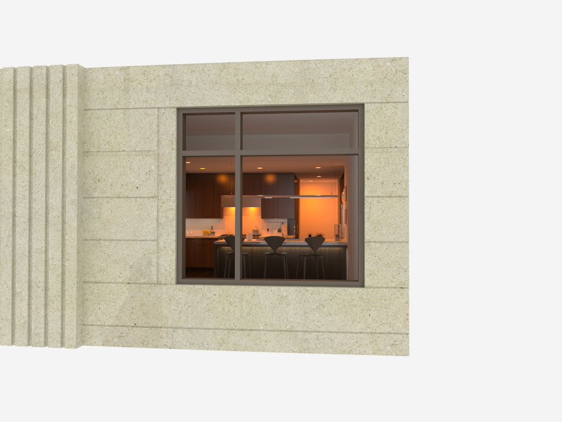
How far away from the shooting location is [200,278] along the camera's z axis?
20.2 feet

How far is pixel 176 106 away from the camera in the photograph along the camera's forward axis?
6.04 meters

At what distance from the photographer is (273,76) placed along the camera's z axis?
19.3 feet

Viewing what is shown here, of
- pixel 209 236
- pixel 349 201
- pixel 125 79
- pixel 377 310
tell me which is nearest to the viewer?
pixel 377 310

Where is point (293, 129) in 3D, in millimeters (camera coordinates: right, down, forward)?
(224, -1467, 8821)

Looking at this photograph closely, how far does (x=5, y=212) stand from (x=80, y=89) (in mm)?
1820

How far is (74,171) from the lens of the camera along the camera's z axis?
6.03 meters

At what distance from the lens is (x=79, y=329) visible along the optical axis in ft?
19.9

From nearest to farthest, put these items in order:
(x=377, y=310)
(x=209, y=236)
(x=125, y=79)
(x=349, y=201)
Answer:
(x=377, y=310) → (x=125, y=79) → (x=349, y=201) → (x=209, y=236)

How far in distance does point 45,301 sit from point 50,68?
115 inches

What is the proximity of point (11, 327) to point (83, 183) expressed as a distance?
2.01 m

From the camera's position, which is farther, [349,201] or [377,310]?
[349,201]

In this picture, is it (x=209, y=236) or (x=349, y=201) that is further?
(x=209, y=236)

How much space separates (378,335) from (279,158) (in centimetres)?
489

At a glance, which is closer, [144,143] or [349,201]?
[144,143]

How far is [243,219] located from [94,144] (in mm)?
7281

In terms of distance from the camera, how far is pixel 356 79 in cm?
580

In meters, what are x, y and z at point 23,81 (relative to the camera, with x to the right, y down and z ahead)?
(-3.25, -1.63, 6.15)

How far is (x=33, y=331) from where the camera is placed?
6.09 meters

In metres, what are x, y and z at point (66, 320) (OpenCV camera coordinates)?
(-2.66, 1.36, 6.02)

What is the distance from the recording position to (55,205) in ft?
19.9

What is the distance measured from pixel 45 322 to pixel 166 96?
320 centimetres

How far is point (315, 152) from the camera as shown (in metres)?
5.92
